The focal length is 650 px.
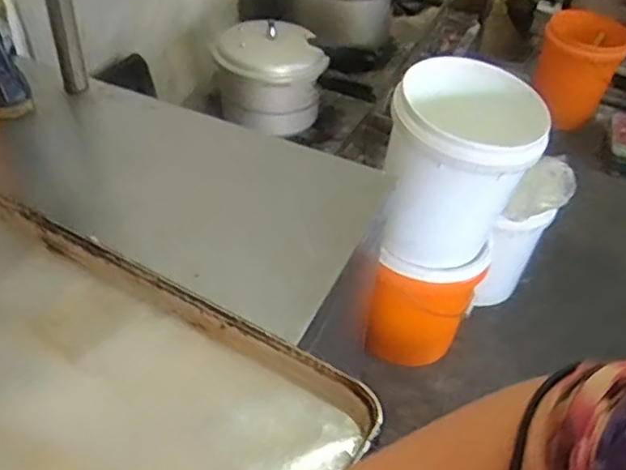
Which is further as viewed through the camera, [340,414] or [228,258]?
[228,258]

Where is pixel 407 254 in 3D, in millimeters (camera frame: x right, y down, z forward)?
(217, 47, 1469)

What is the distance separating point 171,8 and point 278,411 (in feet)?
4.598

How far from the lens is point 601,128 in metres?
2.502

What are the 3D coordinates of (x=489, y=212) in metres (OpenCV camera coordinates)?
(0.371, -0.045, 1.352)

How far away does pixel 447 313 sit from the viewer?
1.601 m

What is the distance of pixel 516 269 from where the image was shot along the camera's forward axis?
1893 millimetres

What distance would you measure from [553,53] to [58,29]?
7.244 feet

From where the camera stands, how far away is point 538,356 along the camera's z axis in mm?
1942

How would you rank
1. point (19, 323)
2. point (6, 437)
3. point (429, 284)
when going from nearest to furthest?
point (6, 437), point (19, 323), point (429, 284)

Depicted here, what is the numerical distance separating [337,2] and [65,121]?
1.025m

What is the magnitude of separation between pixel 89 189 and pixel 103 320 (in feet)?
1.329

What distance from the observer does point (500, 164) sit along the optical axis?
120.4 cm

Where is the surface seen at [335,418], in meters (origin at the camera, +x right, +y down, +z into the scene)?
(0.020, 0.161, 0.557)

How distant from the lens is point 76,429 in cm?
54.3

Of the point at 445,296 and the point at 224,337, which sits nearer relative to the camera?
the point at 224,337

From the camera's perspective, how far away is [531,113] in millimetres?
1415

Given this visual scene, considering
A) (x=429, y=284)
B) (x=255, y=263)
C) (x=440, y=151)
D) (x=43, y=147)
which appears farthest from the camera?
(x=429, y=284)

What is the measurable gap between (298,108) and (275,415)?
1230 millimetres

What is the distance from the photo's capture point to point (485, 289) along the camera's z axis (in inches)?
76.12

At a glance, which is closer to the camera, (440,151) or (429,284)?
(440,151)

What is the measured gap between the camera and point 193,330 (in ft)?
2.053

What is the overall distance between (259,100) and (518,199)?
2.350ft
